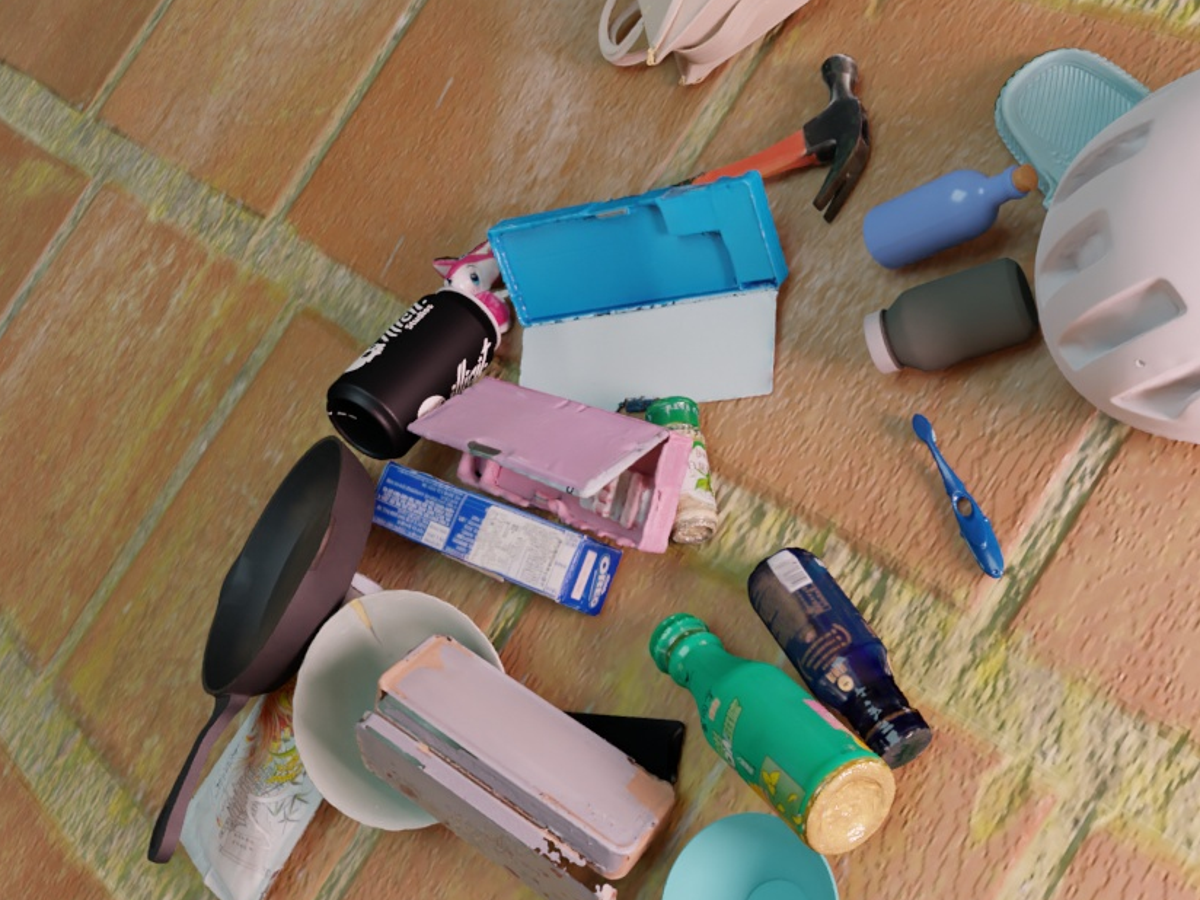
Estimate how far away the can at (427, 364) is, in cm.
110.3
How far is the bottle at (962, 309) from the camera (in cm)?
91.0
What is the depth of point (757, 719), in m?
0.825
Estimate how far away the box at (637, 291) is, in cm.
106.7
